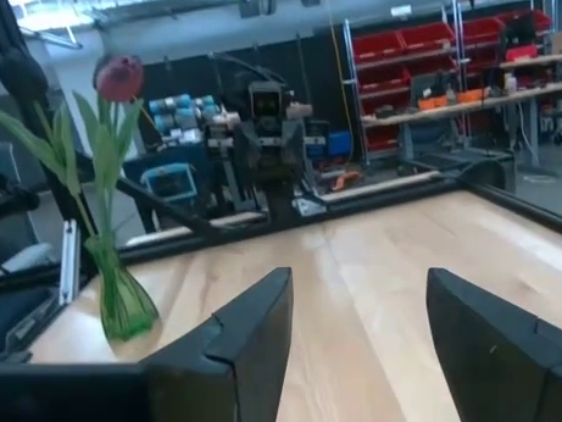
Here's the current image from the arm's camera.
With the surface at <449, 31> set to zero depth, the surface at <218, 44> sits at 70 centimetres.
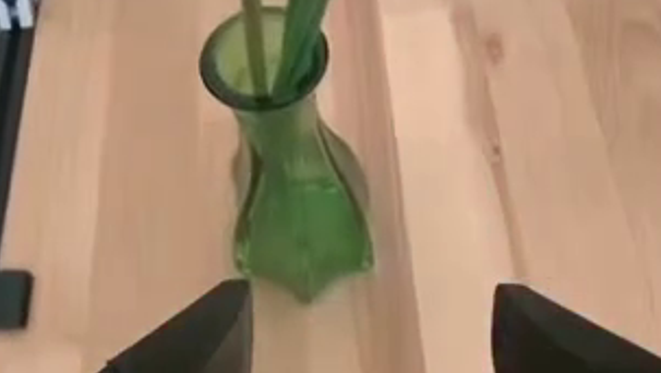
With the surface at <317, 219> set to zero depth, the surface at <494, 18> sits at 8 centimetres.
